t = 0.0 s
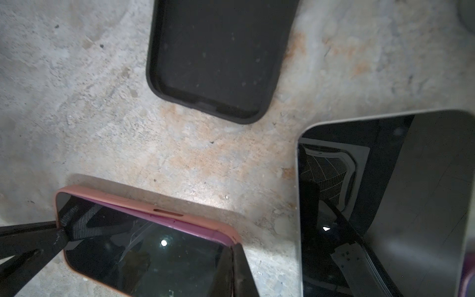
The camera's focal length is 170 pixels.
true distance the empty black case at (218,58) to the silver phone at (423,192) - 0.115 m
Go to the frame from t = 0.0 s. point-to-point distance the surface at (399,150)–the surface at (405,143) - 0.003 m
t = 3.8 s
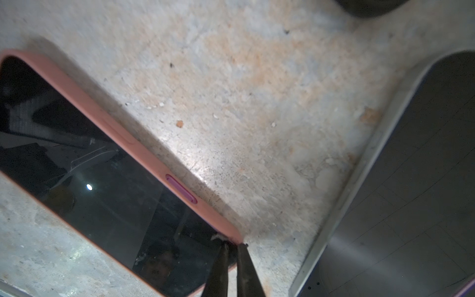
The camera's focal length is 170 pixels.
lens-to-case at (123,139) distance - 0.082 m
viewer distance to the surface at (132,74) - 0.078 m
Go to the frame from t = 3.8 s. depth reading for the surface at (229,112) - 0.079 m
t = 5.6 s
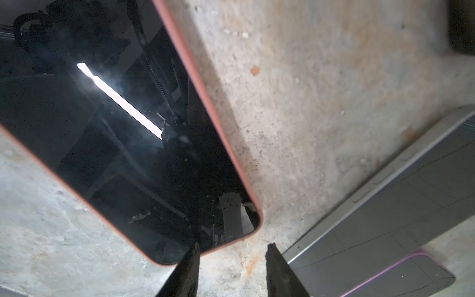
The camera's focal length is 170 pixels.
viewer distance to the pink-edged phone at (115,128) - 0.069 m
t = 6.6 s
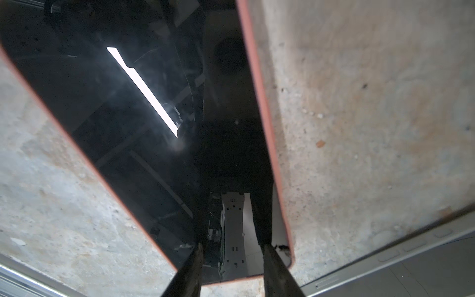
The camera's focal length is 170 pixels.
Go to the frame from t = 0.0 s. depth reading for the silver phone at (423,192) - 0.074 m
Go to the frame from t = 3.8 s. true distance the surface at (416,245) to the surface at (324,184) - 0.048 m
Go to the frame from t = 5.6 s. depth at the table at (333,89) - 0.075 m
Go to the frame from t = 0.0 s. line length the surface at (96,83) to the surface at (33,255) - 0.126 m
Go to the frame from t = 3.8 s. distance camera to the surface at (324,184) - 0.085 m
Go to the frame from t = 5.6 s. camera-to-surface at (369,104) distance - 0.078 m
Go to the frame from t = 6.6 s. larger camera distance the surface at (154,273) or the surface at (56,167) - The surface at (154,273)
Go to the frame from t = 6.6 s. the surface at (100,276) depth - 0.129 m
